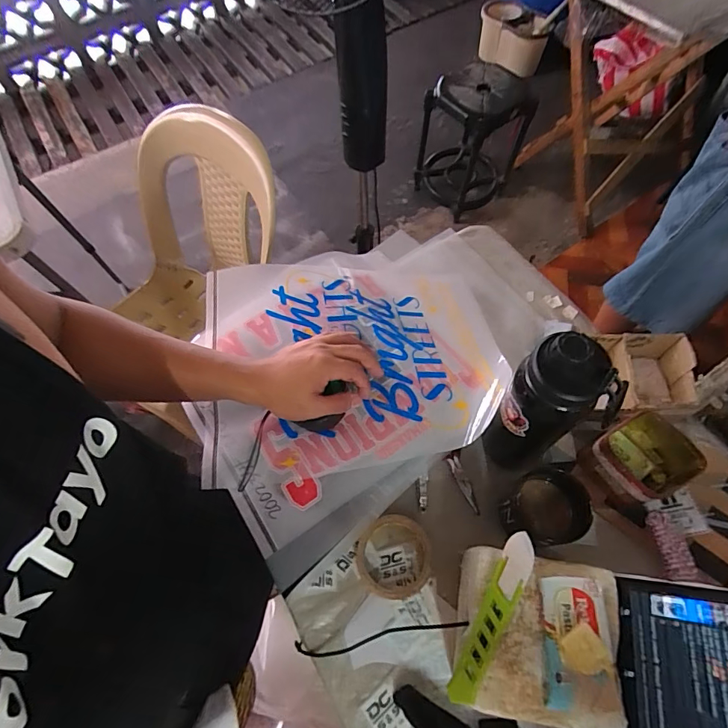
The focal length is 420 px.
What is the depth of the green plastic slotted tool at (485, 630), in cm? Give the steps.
Edge pixels: (528, 535), (453, 703)
Real span parallel to the image plane ≈ 17.4 cm
Span in pixels = √((528 − 453)² + (703 − 535)²) = 184 px
Distance = focal length × real span ÷ span in pixels = 420 × 17.4 ÷ 184 = 39.7 cm
